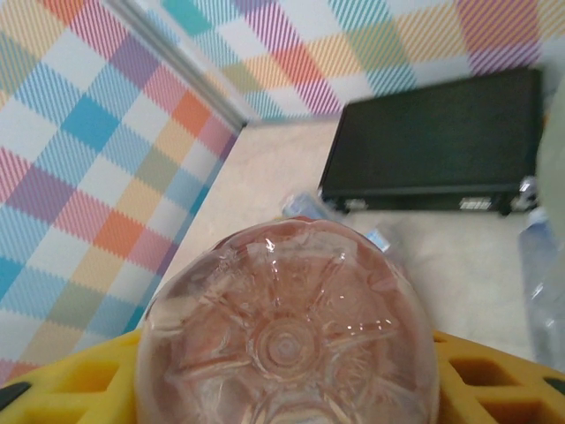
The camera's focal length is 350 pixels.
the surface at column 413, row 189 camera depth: 470 millimeters
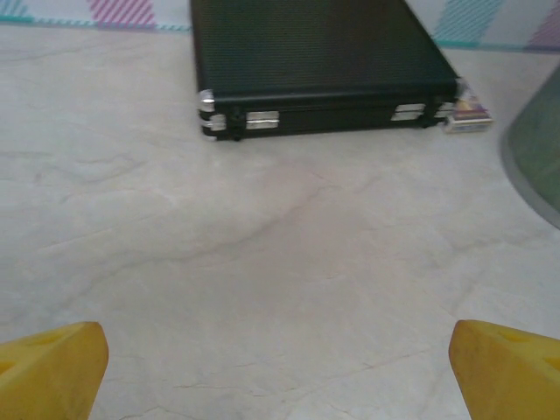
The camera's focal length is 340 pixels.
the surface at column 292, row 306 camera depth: 298 millimeters
